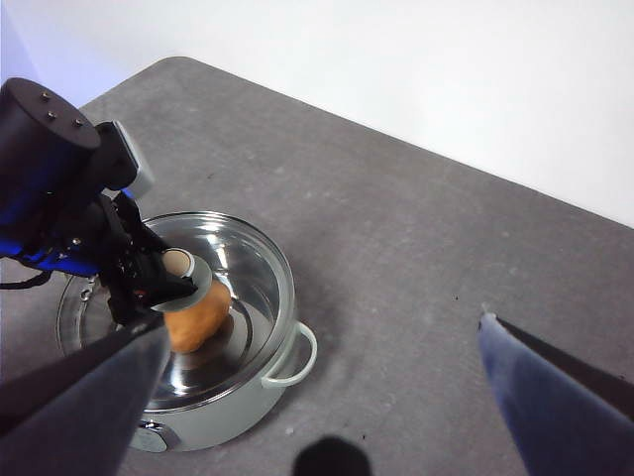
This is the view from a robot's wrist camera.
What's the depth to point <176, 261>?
Roughly 0.430 m.

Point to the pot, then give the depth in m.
<228, 407>, 0.430 m

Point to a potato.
<199, 316>

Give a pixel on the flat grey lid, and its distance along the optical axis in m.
There isn't a flat grey lid in this view.

